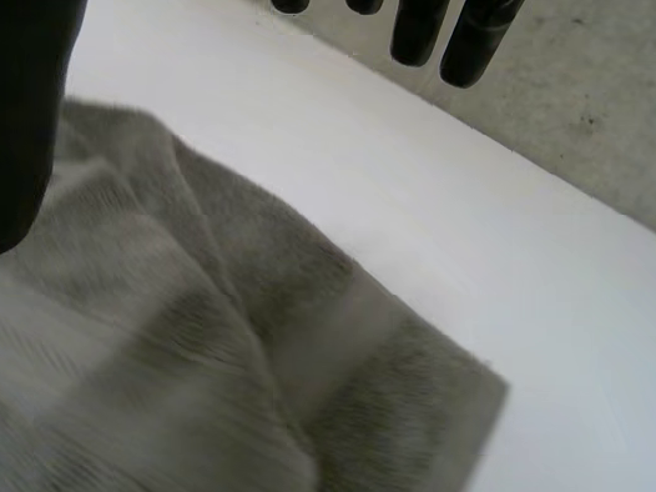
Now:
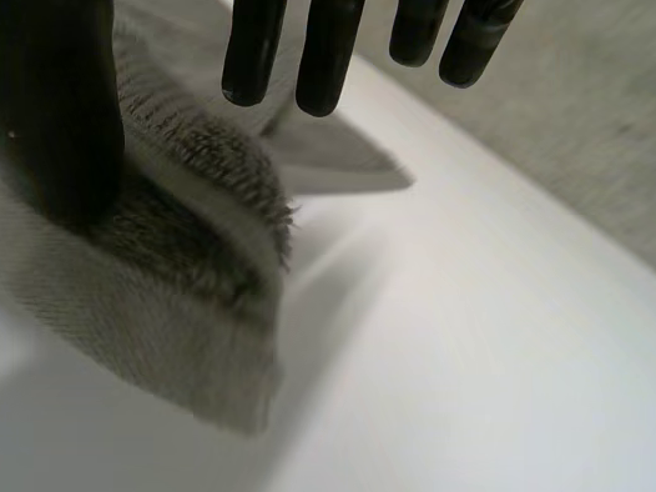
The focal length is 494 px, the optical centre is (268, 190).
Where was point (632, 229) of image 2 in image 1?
out of view
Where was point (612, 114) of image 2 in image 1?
out of view
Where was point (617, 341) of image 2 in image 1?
out of view
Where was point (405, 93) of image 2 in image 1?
[532, 165]
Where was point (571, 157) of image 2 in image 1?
out of view
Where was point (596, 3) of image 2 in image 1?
out of view
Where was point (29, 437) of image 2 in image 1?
out of view
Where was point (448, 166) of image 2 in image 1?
[590, 252]
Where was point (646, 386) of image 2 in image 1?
out of view
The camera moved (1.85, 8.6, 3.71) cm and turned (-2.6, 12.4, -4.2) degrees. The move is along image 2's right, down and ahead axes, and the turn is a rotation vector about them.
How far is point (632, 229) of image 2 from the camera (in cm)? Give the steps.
Same point in image 1: out of view, so can't triangulate
Estimated depth ≈ 56.6 cm
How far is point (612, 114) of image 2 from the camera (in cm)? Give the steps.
Same point in image 1: out of view, so can't triangulate
Estimated depth ≈ 54.9 cm
